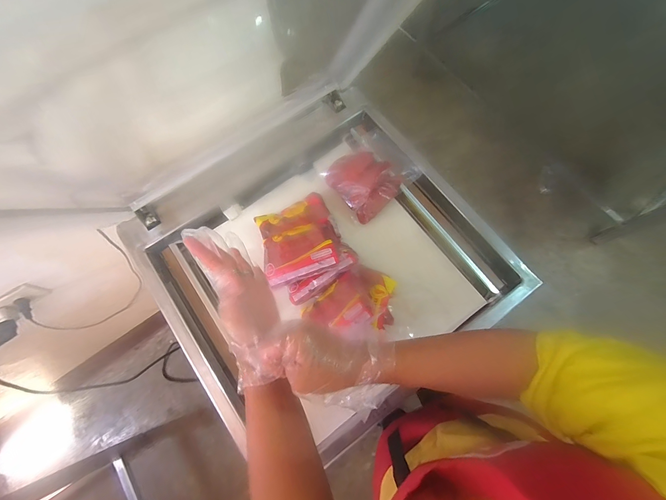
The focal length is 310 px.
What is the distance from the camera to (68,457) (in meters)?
1.120

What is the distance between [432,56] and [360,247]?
1494 mm

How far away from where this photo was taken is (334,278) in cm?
50.7

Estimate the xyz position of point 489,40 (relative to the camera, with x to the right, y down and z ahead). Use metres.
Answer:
(0.768, -1.024, 1.512)

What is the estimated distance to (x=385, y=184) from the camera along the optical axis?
1.898 ft

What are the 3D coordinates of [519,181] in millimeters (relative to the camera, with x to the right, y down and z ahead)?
(919, -334, 1513)

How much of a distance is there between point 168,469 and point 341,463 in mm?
632

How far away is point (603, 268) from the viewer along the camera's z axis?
1.497m

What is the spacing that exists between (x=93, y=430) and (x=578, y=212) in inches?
86.80

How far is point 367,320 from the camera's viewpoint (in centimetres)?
45.3

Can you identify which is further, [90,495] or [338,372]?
[90,495]

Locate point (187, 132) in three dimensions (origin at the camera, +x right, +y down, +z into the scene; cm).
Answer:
(-25.2, -20.3, 54.2)

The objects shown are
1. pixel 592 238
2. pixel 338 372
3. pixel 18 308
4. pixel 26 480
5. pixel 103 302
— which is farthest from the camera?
pixel 592 238

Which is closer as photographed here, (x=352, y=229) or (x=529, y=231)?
(x=352, y=229)

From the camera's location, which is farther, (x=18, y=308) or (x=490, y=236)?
(x=18, y=308)

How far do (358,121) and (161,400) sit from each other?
1.230 m

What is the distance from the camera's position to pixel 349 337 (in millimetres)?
460

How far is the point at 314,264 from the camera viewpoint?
494mm

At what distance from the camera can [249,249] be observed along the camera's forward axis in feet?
1.860

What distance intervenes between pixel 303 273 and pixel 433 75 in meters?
1.640

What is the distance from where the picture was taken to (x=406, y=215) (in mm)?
601

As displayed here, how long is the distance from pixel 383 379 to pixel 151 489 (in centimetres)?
125.7

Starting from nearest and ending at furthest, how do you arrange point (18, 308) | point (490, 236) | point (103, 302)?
point (490, 236), point (18, 308), point (103, 302)
